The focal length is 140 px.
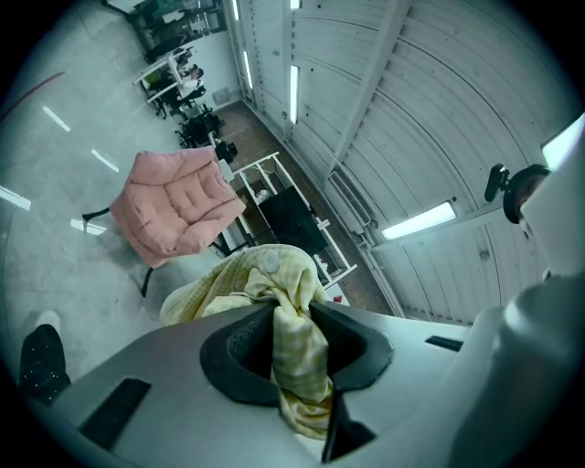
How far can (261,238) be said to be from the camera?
2457 mm

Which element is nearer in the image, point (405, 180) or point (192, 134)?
point (405, 180)

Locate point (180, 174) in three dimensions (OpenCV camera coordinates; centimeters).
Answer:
(-81.9, -42.7, 78.7)

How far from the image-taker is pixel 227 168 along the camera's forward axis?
240.9cm

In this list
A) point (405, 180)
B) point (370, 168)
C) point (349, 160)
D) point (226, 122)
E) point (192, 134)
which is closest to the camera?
point (405, 180)

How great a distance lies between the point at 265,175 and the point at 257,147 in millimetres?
1685

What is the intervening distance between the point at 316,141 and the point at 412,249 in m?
3.082

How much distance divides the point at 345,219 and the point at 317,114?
2395 mm

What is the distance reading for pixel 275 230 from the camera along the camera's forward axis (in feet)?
7.827

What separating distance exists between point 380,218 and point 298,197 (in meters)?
1.623

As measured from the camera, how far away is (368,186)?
2.314 meters

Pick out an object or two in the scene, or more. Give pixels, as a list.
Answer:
- pale yellow checked cloth [274,283]

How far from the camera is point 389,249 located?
8.413 feet

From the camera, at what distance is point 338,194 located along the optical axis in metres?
2.842

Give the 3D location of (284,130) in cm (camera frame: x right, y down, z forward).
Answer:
(-26.5, -303.6, 350.4)

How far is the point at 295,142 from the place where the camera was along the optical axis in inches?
149.68

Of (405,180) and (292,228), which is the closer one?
(405,180)

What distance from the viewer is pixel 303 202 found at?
2.387 meters
